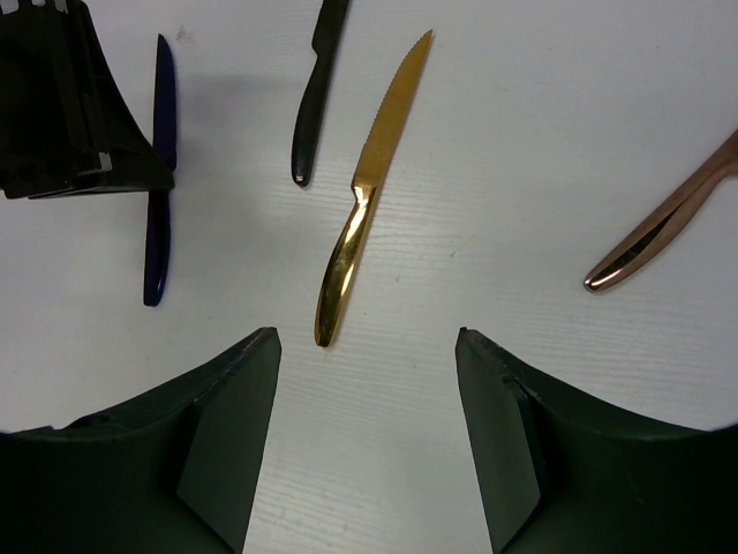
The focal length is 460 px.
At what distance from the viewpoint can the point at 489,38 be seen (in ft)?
0.941

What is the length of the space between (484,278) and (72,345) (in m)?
0.291

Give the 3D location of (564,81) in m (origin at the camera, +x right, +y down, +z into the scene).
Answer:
(0.120, -0.116, 0.271)

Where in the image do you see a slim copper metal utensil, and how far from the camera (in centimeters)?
(669, 218), 24.2 centimeters

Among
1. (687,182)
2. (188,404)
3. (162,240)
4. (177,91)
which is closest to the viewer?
(188,404)

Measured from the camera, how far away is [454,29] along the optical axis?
29.4 centimetres

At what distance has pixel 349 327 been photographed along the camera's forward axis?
27.7cm

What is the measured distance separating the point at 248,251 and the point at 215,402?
220mm

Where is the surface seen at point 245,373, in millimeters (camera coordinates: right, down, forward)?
(-30, 24, 112)

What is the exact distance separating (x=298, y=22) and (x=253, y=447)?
306 millimetres

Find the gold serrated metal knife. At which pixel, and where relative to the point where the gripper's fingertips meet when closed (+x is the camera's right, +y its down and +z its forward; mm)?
(362, 196), offset (-2, -70, 138)

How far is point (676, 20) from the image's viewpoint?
0.858ft

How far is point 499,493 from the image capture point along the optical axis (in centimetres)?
10.0

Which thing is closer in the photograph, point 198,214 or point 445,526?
point 445,526

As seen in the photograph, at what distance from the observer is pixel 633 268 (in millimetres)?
242

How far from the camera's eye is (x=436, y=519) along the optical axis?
0.809 feet

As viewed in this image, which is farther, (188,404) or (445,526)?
(445,526)

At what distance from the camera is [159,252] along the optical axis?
12.40 inches

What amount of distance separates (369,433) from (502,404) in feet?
0.592
